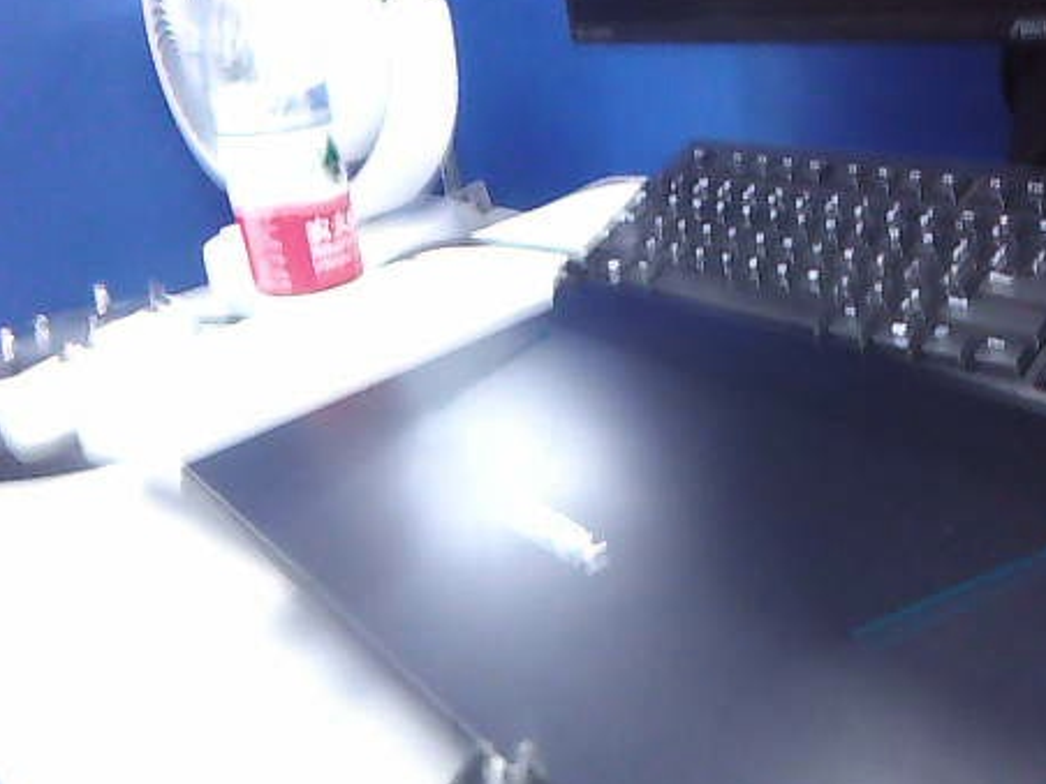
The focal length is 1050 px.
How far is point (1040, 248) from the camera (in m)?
0.47
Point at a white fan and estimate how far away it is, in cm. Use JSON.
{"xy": [380, 24], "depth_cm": 75.1}
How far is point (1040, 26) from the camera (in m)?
0.47
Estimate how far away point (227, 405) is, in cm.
53.2
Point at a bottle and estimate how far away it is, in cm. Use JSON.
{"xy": [260, 63], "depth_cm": 54.4}
